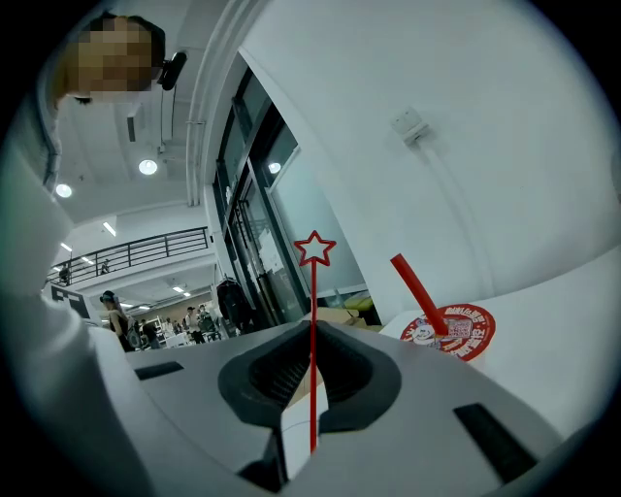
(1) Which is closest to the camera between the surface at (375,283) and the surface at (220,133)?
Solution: The surface at (375,283) is in front.
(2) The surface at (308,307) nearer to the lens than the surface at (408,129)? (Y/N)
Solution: N.
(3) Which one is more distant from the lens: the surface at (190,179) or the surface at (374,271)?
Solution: I'd go with the surface at (190,179).
